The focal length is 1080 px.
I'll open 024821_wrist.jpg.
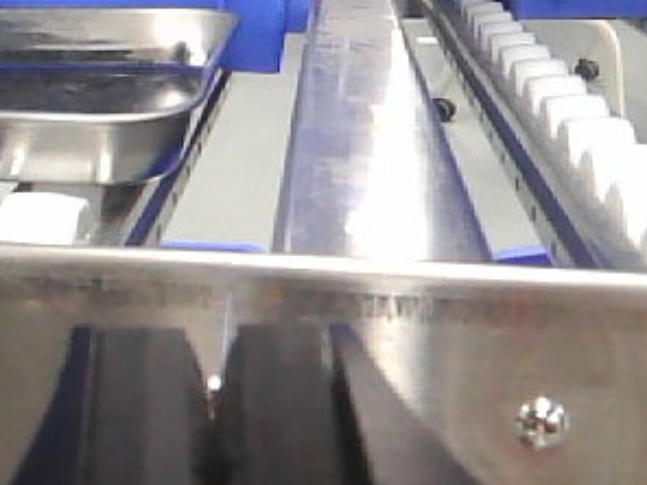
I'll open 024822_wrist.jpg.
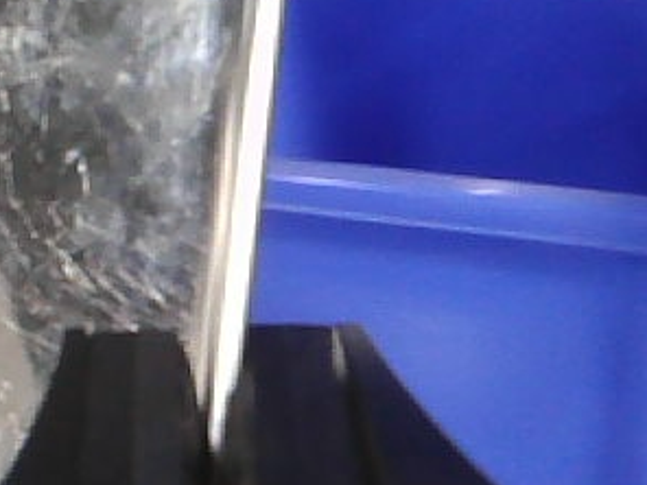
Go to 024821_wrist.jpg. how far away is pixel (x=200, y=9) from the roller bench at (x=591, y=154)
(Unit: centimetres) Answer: 16.9
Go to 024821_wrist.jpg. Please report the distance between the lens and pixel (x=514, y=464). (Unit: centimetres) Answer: 19.0
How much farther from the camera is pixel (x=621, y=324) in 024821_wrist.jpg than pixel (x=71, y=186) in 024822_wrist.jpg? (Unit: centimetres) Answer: 3.3
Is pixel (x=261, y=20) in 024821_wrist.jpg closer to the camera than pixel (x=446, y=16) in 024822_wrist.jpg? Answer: yes
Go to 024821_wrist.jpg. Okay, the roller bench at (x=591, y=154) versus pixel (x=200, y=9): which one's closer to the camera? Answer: roller bench at (x=591, y=154)
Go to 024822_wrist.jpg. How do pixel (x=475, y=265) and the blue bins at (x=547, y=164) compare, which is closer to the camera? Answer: pixel (x=475, y=265)
